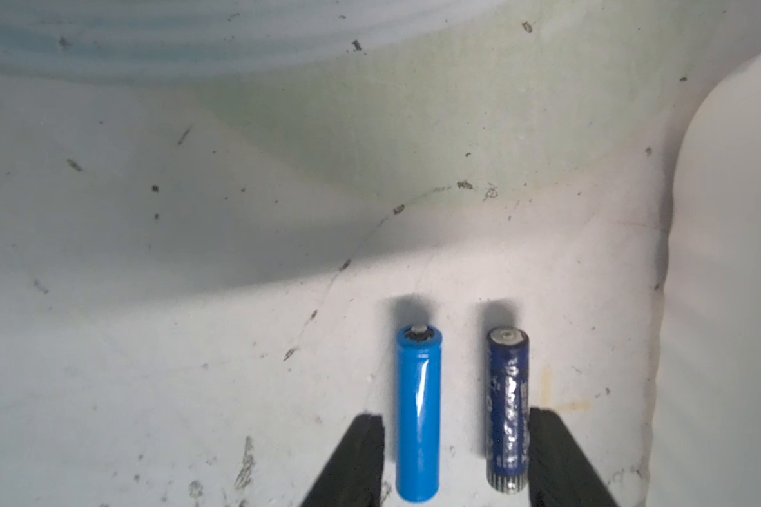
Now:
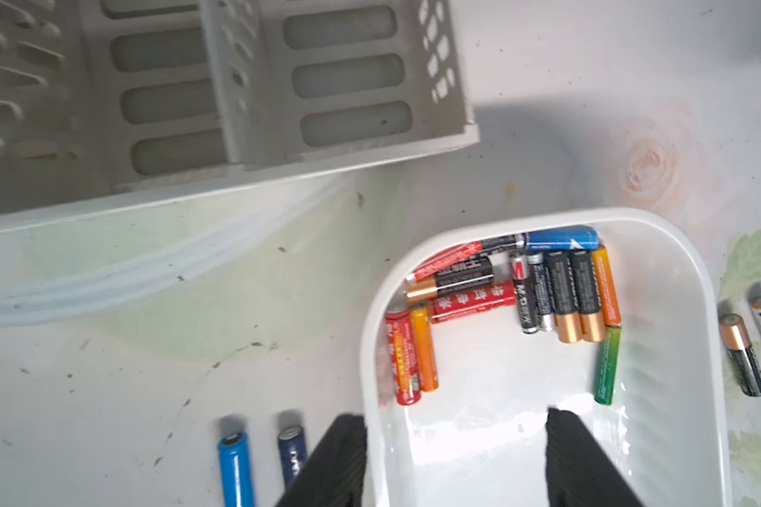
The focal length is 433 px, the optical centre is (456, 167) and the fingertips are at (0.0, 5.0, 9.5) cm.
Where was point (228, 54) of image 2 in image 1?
out of view
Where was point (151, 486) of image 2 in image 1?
[277, 391]
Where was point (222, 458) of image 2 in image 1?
[403, 361]
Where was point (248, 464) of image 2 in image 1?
[439, 375]
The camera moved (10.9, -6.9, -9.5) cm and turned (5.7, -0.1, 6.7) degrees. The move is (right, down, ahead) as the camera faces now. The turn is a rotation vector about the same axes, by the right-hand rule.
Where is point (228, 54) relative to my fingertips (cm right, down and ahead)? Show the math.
Match in image 1: out of view, so can't triangulate
Estimated depth ≈ 15.1 cm
Right of the camera ≈ -7.9 cm
Down from the camera ≈ -3.7 cm
Offset = (right, down, depth) - fingertips = (-7.9, -3.7, 15.1) - (0.0, 5.0, 9.5) = (-7.9, -8.7, 5.6) cm
Would the fingertips close on that exact spot? no
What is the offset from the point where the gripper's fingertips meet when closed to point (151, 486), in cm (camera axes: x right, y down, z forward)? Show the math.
Match in image 1: (277, 391)
Lens distortion: small
With the camera's turn undone = (277, 391) rotated by (-5.7, 0.1, -6.7) degrees = (298, 470)
Parallax in x = 298 - 151 = 147 px
Pixels from centre = 298 - 456 = -158 px
Depth = (focal length × move right - pixels from centre × move ahead) / parallax = (433 × 10.9 - (-158) × (-9.5)) / 147 = (4719.7 - 1501) / 147 = 3218.7 / 147 = 21.9 cm
Right of the camera ≈ -15.5 cm
Down from the camera ≈ 15.1 cm
Offset = (right, down, depth) - fingertips = (-15.5, 15.1, 21.9) - (0.0, 5.0, 9.5) = (-15.5, 10.1, 12.4) cm
Would the fingertips close on that exact spot? no
